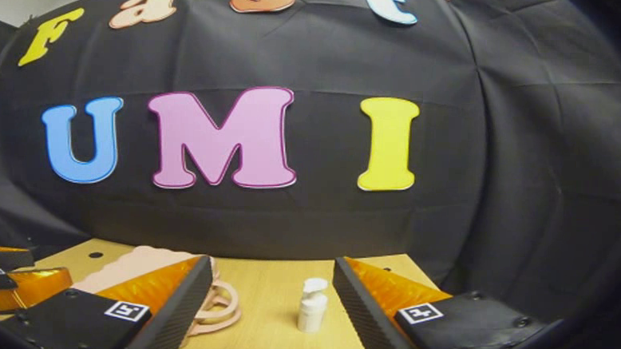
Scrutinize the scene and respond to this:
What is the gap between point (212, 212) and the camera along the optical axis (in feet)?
1.799

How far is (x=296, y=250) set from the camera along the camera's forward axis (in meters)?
0.613

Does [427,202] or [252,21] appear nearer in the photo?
[252,21]

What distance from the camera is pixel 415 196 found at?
614 mm

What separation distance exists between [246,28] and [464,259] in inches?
40.31

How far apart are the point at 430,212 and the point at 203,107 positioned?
0.678 m

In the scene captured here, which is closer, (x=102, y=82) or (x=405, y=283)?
(x=405, y=283)

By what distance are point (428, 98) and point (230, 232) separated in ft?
2.128

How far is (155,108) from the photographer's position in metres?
0.452

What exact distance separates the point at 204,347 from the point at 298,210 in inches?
16.14

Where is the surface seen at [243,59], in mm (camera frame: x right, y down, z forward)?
(-135, -287, 456)

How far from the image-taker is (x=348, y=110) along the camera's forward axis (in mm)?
527

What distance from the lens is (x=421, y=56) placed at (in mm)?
508

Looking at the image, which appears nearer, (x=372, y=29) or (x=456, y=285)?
(x=372, y=29)

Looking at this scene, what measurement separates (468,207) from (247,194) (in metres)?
0.703

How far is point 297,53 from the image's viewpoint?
47.0 centimetres

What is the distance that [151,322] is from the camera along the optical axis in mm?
55

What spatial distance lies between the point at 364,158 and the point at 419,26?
48.3cm

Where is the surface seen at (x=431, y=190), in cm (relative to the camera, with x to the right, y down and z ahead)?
(34.9, 4.8, 61.9)

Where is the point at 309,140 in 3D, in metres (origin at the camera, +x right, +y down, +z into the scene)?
(-0.001, -0.086, 0.533)

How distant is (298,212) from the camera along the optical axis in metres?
0.579

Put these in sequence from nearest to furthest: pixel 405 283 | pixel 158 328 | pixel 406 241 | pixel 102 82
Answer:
pixel 158 328 < pixel 405 283 < pixel 102 82 < pixel 406 241

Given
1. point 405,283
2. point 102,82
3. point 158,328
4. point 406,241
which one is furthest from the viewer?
point 406,241
